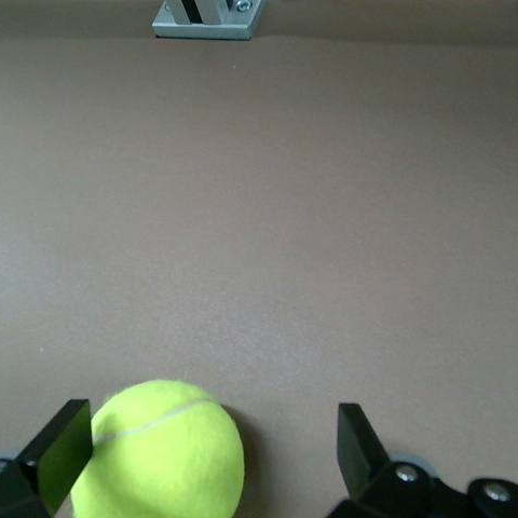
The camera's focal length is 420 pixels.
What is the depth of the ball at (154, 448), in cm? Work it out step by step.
Actual size ≈ 5.4 cm
Endpoints: (92, 448), (243, 448)
Size in the image = 243 - 92 = 151 px
Depth = focal length * actual size / size in the image = 420 * 5.4 / 151 = 15.0 cm
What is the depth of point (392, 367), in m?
0.185
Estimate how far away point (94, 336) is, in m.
0.226
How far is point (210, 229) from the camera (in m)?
0.237
